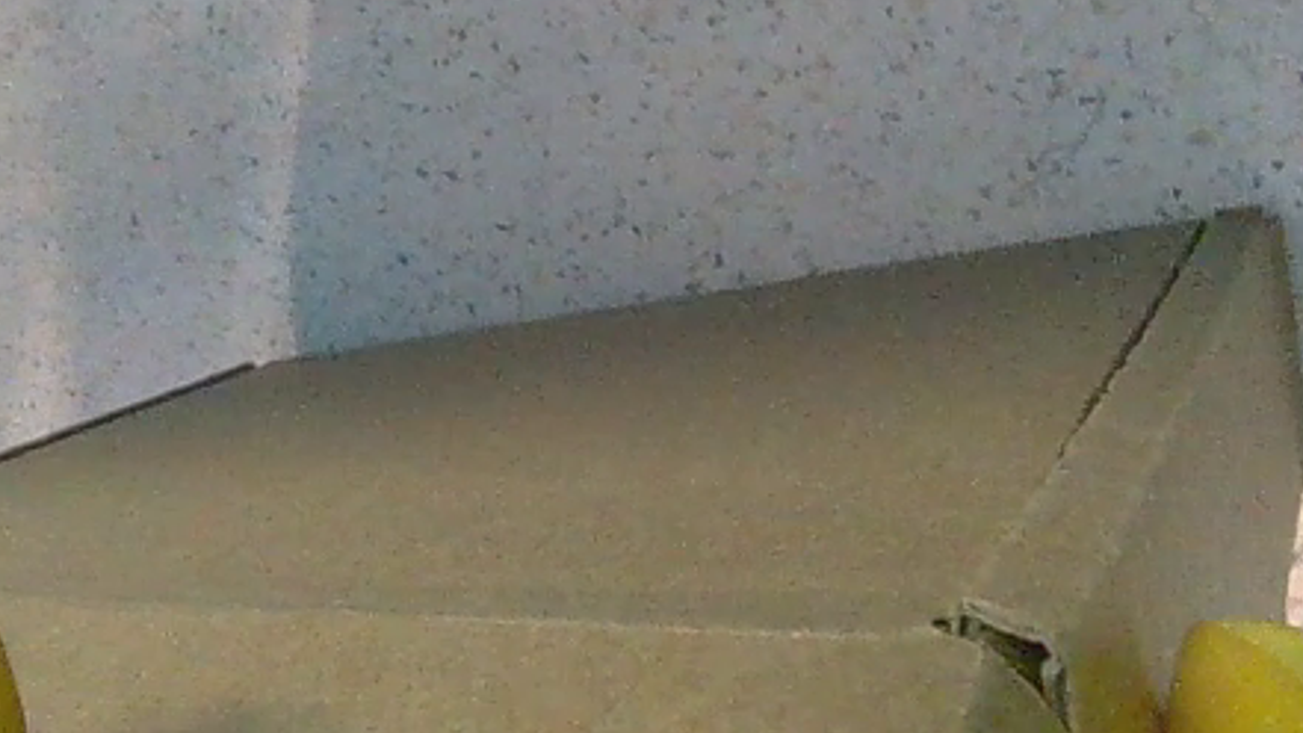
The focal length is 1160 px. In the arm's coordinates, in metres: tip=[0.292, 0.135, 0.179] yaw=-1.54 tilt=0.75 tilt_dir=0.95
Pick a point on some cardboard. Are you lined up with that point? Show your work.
Cardboard: at (749, 619)
Where the gripper would land if lowered straight down: (588, 683)
Gap right in the image ≈ 0.005 m
Gap up in the image ≈ 0.002 m
Image right, in the arm's axes = (cos(yaw), sin(yaw)) = (cos(-1.54), sin(-1.54)) = (0.031, -1.000)
Image up, in the arm's axes = (-sin(yaw), cos(yaw)) = (1.000, 0.031)
Move = gap right × image right + gap up × image up = 0.005 × (0.031, -1.000) + 0.002 × (1.000, 0.031) = (0.002, -0.005) m
Goal = tip + move = (0.292, 0.135) + (0.002, -0.005) = (0.294, 0.130) m
Length of the move = √(0.002² + (-0.005)²) = 0.005 m
Lined up (within 0.02 m)? 0.005 < 0.02, so yes
